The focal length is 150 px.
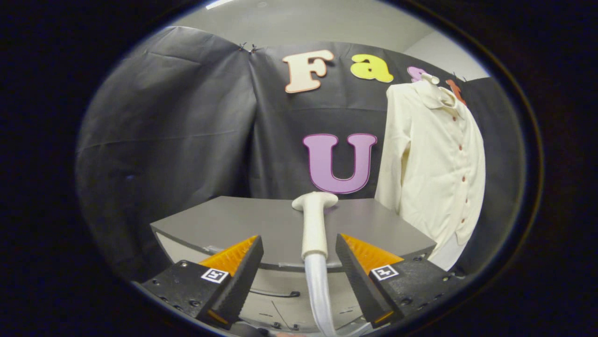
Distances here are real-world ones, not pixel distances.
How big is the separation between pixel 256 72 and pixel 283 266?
35.44 inches

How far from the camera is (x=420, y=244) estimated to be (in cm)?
14.9

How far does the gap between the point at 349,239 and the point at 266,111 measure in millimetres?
672

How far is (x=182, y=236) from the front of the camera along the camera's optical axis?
0.589 ft

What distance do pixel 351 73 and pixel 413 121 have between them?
0.52 meters

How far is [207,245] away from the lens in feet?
0.57

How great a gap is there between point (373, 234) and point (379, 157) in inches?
19.24

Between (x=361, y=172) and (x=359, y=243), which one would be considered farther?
(x=361, y=172)

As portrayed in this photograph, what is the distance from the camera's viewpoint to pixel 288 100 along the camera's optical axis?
0.62 metres

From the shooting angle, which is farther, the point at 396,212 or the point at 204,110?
the point at 204,110

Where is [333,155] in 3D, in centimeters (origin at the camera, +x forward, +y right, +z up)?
(63.5, 13.3, 9.3)

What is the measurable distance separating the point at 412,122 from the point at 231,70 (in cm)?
76.4

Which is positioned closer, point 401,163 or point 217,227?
point 217,227

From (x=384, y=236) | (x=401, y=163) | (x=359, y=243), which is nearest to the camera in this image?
(x=359, y=243)

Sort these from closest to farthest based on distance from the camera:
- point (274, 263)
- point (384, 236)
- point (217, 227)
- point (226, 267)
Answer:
point (226, 267) < point (274, 263) < point (384, 236) < point (217, 227)

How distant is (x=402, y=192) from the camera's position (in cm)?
28.7

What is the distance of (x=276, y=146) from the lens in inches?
25.85

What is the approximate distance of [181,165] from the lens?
373 millimetres

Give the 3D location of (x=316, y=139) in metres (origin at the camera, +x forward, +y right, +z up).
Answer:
(0.636, 0.058, 0.174)

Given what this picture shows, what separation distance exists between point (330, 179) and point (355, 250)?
0.55 meters

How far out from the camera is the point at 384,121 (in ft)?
1.87

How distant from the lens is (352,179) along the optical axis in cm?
63.6

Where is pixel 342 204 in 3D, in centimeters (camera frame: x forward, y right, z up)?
(38.2, 10.4, -8.9)
